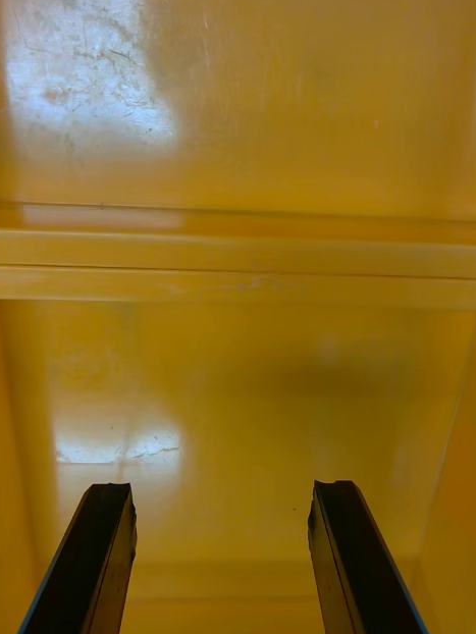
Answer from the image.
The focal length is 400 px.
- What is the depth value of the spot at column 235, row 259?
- 6.7 inches
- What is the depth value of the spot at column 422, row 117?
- 8.5 inches
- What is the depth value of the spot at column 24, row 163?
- 8.2 inches
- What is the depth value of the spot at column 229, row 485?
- 11.5 inches
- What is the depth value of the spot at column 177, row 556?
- 12.3 inches
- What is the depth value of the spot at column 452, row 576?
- 11.6 inches
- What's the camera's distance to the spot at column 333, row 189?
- 8.9 inches
